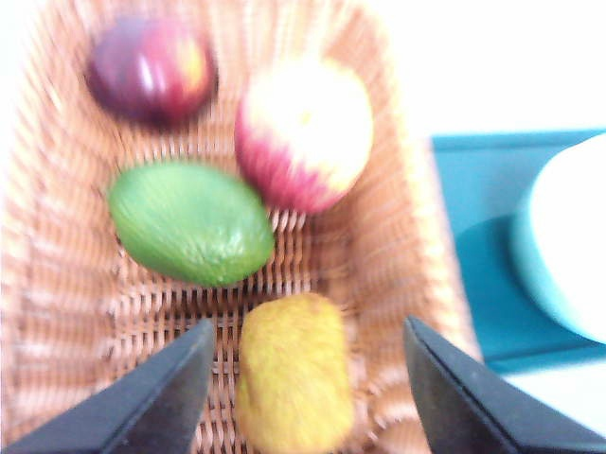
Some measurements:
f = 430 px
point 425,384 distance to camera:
0.103m
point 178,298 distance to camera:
0.232m
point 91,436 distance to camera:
0.070m
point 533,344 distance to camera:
0.261m
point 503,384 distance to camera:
0.085m
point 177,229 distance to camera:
0.195m
